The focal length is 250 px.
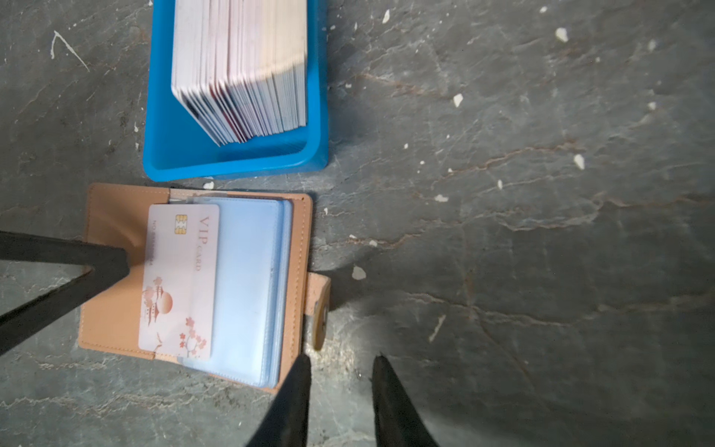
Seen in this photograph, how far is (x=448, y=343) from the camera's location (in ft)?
0.398

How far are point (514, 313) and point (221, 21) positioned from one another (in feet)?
0.585

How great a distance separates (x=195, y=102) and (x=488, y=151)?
142mm

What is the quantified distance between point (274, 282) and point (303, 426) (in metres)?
0.071

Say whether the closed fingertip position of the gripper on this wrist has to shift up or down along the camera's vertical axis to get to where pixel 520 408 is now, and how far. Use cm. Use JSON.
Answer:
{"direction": "down", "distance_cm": 2.6}

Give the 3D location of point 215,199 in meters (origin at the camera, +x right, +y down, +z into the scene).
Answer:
(-0.080, -0.014, 0.155)

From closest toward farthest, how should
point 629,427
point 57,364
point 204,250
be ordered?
1. point 629,427
2. point 204,250
3. point 57,364

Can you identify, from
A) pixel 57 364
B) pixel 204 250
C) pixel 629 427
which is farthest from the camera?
pixel 57 364

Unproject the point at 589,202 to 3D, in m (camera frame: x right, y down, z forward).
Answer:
(0.108, -0.009, 0.110)

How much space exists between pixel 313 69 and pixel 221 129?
6.9cm

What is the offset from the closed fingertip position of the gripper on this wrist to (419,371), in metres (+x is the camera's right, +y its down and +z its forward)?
(0.037, 0.017, 0.029)

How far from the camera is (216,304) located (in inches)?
5.86

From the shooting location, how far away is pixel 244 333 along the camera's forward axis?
14.2 centimetres

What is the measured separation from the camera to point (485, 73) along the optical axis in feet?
0.412

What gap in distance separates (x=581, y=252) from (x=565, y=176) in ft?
0.107

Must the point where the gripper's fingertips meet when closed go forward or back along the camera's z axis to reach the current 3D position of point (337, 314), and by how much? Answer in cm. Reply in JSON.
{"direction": "forward", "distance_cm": 4.2}

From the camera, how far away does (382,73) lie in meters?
0.140

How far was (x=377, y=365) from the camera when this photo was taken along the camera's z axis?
0.279 ft

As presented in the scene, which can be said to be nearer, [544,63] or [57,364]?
[544,63]

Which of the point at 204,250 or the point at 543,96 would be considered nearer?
the point at 543,96

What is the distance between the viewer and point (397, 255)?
0.430 feet

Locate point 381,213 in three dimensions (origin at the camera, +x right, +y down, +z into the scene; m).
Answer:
(0.020, -0.006, 0.135)

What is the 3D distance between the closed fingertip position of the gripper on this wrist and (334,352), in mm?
44

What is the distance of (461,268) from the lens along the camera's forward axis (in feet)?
0.401

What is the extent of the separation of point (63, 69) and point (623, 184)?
1.319ft

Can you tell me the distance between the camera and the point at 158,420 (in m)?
0.165
